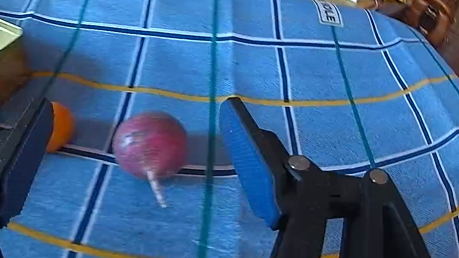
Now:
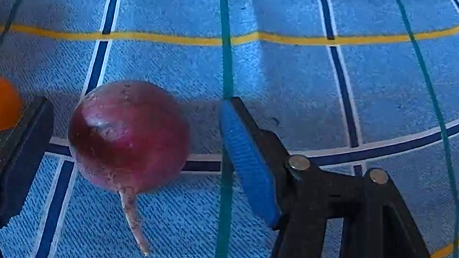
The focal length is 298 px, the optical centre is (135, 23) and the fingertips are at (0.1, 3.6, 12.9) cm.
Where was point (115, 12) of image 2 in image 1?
[137, 74]
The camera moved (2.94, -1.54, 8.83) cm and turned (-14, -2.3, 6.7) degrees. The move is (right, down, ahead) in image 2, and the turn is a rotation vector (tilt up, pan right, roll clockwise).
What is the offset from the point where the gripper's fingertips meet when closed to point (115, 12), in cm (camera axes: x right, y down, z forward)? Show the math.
Match in image 1: (137, 74)
Lens distortion: small
Corrected for the turn = (137, 74) rotated by (14, 2.3, -6.7) degrees = (151, 0)
Disparity in x = 151 − 115 = 36 px
Pixels from centre = 151 − 135 = 16 px
Depth = (focal length × move right − pixels from centre × move ahead) / disparity = (298 × 2.94 − 16 × 8.83) / 36 = (876.12 − 141.28) / 36 = 734.84 / 36 = 20.4 cm
Right of the camera = (x − centre x) × depth / focal length = (115 − 135) × 20.4 / 298 = -1.4 cm
Down from the camera = (y − centre y) × depth / focal length = (12 − 23) × 20.4 / 298 = -0.8 cm
Offset = (right, down, depth) − fingertips = (-1.4, -0.8, 20.4) − (0.1, 3.6, 12.9) = (-1.5, -4.4, 7.5) cm
Is that point where the fingertips would close? no
